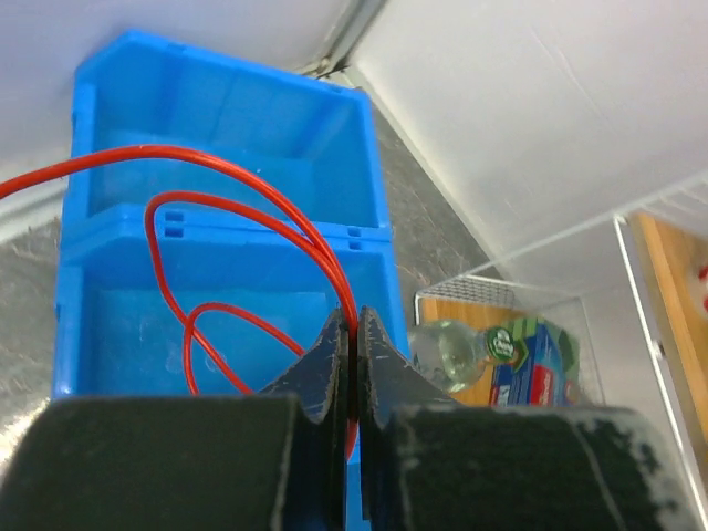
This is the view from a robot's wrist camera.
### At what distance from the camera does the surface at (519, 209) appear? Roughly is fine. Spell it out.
fifty-six centimetres

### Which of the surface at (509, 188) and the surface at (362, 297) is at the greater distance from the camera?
the surface at (509, 188)

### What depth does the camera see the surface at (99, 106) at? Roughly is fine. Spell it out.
thirty-five centimetres

